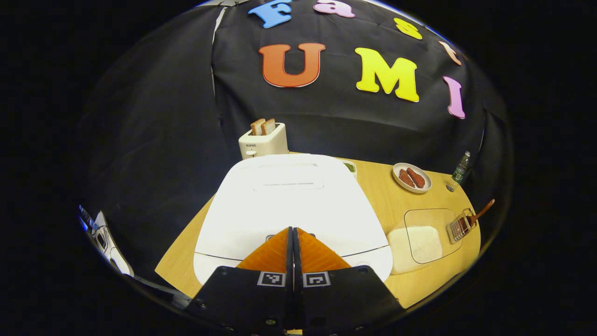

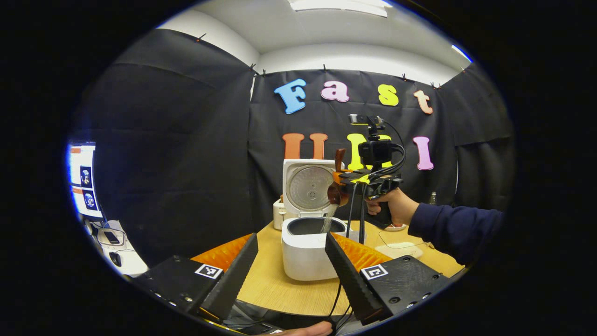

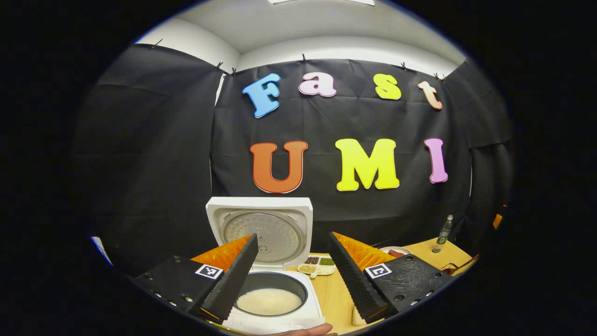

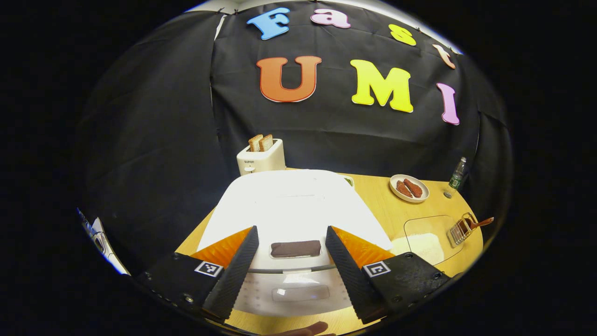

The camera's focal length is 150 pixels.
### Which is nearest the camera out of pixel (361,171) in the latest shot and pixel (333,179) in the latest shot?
Pixel (333,179) in the latest shot.

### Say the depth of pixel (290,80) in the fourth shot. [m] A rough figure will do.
0.60m.

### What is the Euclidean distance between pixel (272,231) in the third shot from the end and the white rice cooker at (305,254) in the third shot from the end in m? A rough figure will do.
0.45m.

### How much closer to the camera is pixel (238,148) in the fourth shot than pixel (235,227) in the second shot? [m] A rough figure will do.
0.12m.

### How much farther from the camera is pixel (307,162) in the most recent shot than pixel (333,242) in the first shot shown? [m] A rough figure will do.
0.64m.

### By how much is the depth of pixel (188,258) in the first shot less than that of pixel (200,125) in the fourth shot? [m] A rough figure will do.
0.37m.

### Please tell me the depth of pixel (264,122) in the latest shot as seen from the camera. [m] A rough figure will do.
0.71m.

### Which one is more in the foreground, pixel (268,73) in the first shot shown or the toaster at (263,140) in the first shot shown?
The toaster at (263,140) in the first shot shown.

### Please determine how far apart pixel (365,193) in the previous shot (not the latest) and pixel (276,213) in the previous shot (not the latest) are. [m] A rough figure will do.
0.58m.

